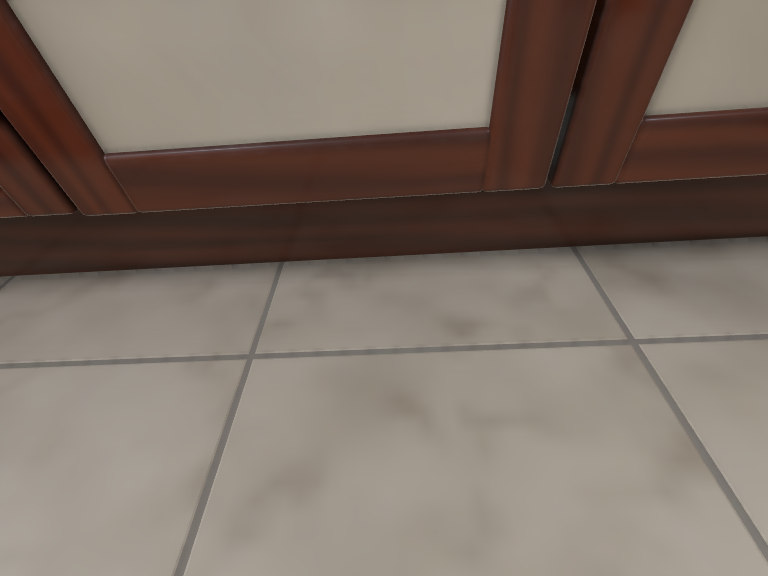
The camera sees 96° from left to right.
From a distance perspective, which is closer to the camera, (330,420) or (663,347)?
(330,420)

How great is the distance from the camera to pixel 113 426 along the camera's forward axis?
0.268m

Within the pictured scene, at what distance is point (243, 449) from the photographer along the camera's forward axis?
0.249 meters

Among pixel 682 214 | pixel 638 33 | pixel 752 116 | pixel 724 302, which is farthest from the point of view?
pixel 682 214

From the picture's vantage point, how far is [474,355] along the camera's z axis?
292 mm

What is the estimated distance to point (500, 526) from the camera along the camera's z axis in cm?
20.6

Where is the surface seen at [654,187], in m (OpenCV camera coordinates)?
(0.262, -0.097, 0.333)

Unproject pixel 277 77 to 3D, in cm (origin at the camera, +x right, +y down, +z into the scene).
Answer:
(-7.1, -14.0, 22.9)

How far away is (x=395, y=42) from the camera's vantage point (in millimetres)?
216

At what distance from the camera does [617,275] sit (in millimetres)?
347

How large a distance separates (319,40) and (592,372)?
0.308 m

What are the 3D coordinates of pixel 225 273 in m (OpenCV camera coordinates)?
(-0.180, -0.017, 0.392)

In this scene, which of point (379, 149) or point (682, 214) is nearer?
point (379, 149)

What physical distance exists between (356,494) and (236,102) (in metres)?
0.277

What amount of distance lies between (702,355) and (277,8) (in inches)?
15.52

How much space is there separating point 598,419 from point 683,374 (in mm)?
85

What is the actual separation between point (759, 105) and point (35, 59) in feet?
1.589

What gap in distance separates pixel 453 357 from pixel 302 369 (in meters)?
0.129

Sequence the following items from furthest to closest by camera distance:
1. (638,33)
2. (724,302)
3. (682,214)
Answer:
(682,214) → (724,302) → (638,33)

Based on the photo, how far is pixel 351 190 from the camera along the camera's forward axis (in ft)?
0.924

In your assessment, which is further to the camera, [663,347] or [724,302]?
[724,302]

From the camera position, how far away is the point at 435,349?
0.300 metres

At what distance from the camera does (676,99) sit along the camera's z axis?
23.8 cm
